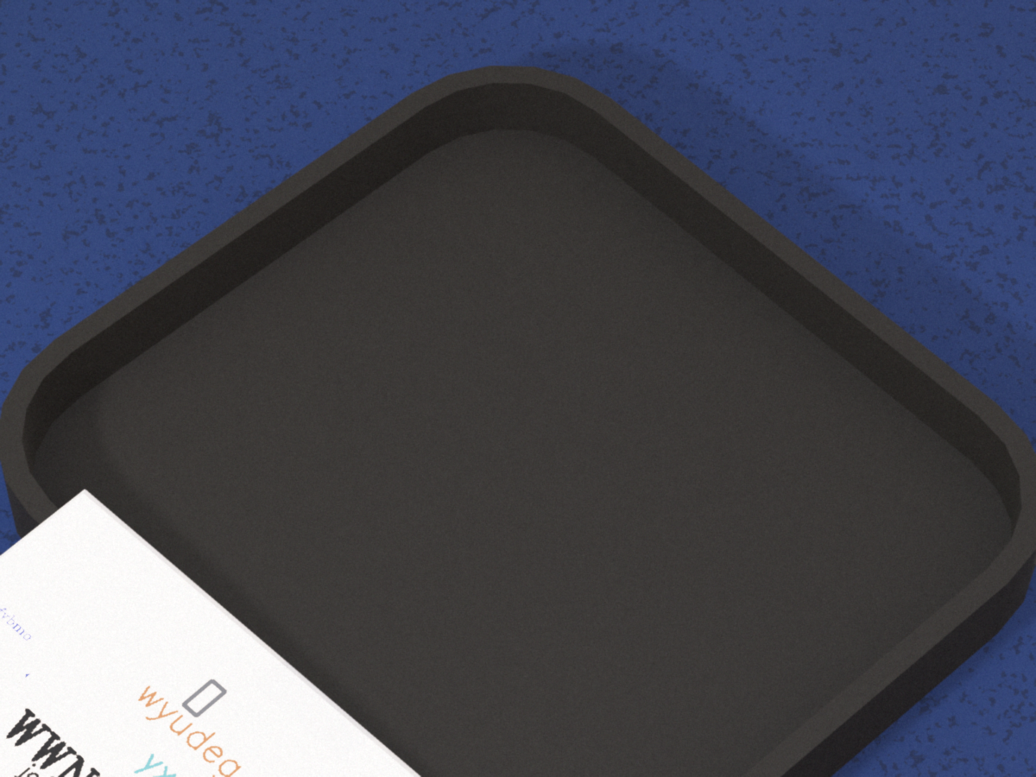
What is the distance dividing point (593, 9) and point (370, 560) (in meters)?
0.164

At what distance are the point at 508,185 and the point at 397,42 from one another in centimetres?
5.2

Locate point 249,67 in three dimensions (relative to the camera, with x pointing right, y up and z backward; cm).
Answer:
(-6.2, 7.4, -77.0)

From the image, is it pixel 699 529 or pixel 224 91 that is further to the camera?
pixel 224 91

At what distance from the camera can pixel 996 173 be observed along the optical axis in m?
0.750

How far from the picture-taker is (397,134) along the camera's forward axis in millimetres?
736

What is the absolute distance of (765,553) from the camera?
68.6 cm

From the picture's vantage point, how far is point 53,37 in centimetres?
77.6

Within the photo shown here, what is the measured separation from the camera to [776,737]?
2.164 feet

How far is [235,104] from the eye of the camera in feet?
2.503

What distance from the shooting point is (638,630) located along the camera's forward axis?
2.213ft

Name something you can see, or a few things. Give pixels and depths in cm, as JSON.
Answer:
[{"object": "tray", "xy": [544, 451], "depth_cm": 70.1}]

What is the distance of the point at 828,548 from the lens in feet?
2.251

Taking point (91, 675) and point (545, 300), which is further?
point (545, 300)

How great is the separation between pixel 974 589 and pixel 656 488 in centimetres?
7.3

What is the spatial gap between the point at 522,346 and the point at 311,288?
0.049 metres

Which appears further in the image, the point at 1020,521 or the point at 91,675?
the point at 1020,521

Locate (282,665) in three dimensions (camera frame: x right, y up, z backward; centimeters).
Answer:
(-2.4, -2.8, -34.0)
